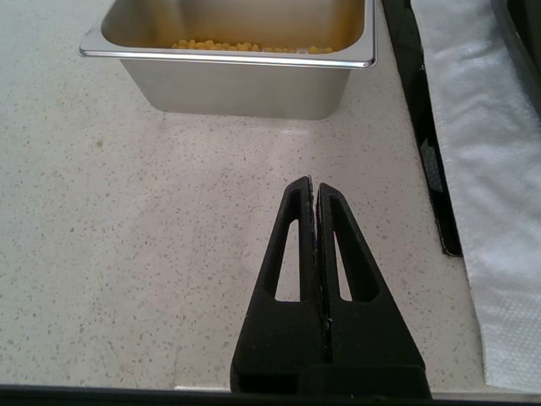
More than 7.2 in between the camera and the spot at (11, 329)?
Yes
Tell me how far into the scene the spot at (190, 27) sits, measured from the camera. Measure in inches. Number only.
16.8
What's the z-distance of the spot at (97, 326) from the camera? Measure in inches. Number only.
10.5
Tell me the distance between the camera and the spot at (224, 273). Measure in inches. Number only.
11.0
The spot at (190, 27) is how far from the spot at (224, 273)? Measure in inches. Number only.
11.9
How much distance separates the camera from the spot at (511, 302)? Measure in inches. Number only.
9.9
